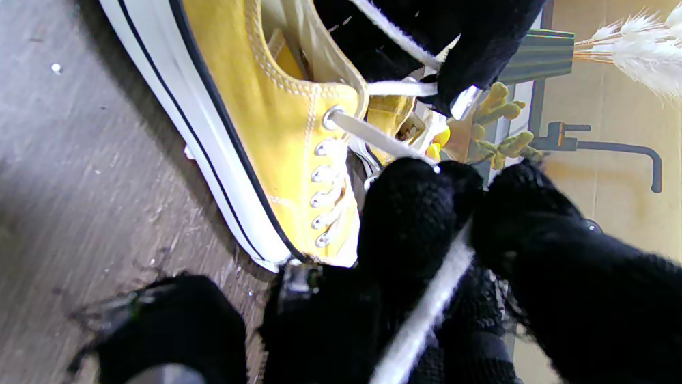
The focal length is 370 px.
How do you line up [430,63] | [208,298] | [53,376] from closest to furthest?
1. [208,298]
2. [53,376]
3. [430,63]

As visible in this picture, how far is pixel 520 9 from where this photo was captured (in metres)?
0.15

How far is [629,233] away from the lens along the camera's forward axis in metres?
0.49

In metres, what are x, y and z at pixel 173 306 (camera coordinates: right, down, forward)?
(-0.028, 0.019, 0.061)

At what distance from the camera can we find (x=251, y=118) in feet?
0.51

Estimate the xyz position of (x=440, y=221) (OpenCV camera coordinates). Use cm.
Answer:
(2.1, 0.6, 7.8)

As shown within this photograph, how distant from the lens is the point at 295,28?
0.537ft

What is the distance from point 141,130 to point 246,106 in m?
0.04

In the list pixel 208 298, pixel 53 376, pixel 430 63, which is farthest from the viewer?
pixel 430 63

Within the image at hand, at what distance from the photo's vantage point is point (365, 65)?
190mm

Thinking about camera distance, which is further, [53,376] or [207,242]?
[207,242]

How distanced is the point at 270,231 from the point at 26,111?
0.361 feet

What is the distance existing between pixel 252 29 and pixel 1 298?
0.12 meters

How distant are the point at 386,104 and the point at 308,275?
0.25 metres

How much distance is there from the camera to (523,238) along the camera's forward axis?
7.5cm

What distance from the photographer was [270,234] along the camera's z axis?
0.20m

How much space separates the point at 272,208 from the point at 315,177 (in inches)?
1.04

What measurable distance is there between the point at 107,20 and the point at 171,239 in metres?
0.09

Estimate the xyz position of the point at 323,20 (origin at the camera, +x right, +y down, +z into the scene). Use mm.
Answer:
(-9, -90, 201)

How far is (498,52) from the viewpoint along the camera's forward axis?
0.15 metres

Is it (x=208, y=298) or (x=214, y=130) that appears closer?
(x=208, y=298)

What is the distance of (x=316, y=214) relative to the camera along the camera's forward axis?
0.697 feet
